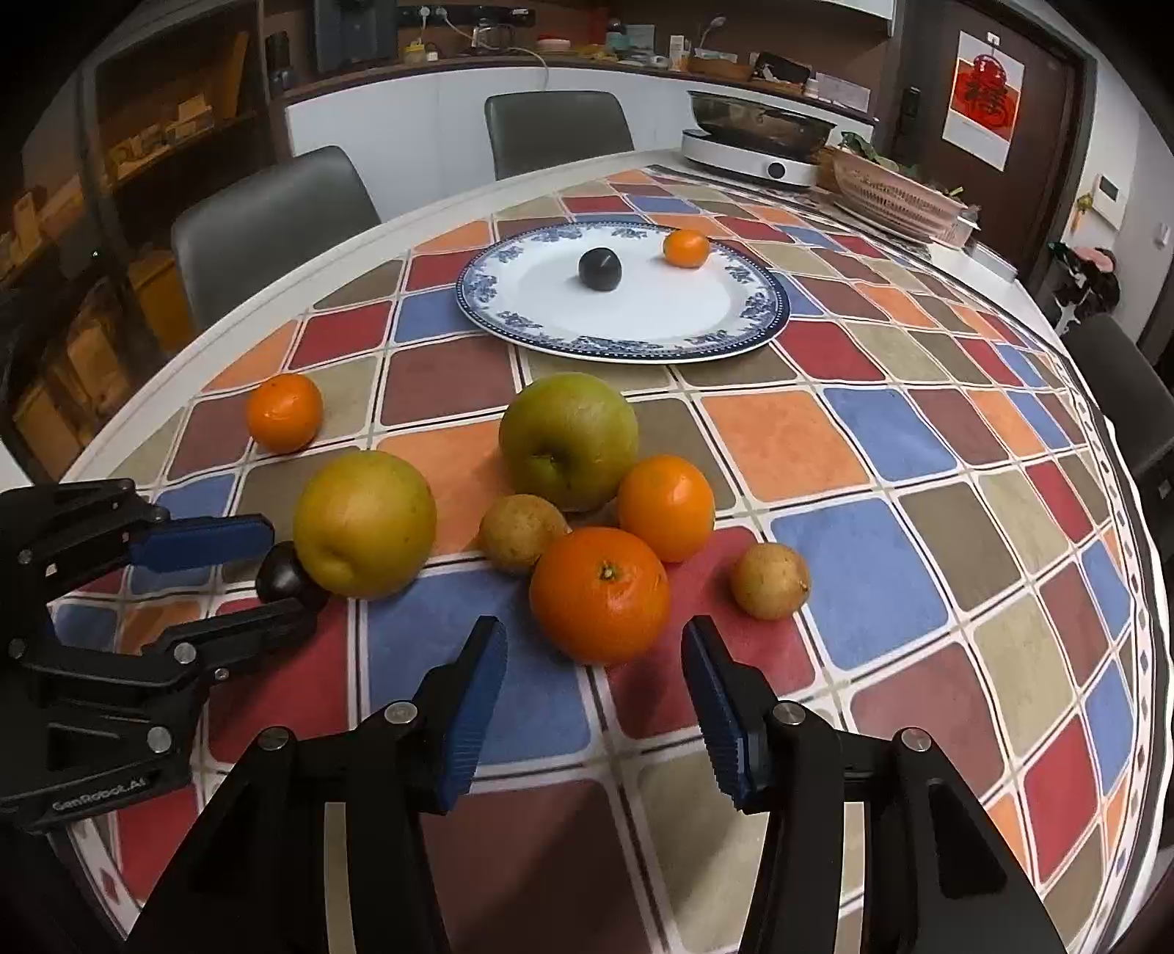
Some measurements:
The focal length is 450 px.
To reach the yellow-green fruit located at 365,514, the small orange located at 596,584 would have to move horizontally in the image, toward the left.
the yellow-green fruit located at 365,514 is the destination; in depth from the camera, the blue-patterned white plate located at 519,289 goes closer
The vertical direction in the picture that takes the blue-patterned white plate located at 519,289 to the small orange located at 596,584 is down.
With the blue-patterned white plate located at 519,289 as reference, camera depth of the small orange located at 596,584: closer.
